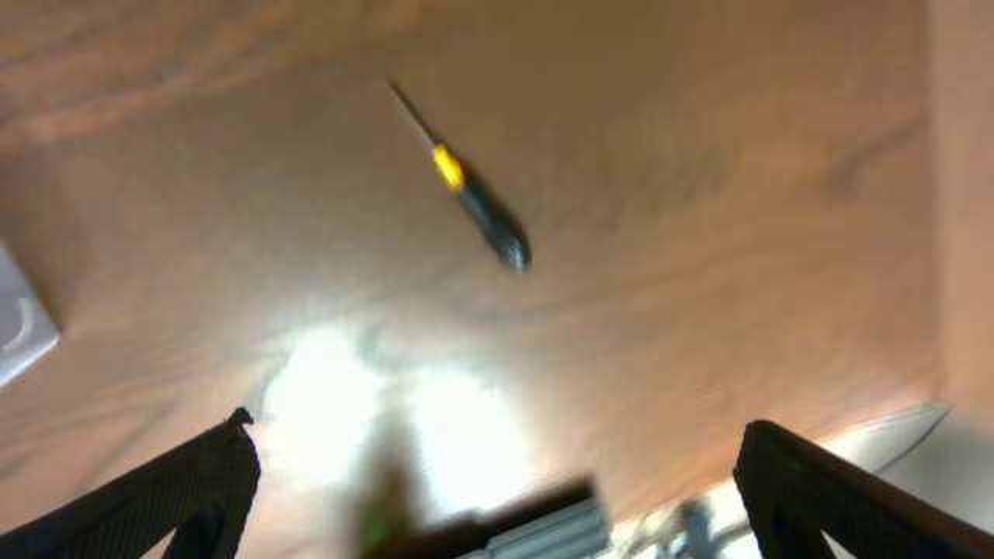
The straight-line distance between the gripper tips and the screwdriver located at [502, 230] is 26.1 cm.
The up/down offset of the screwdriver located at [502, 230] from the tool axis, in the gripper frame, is 4.4 cm down.
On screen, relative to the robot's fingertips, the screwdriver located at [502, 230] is higher.
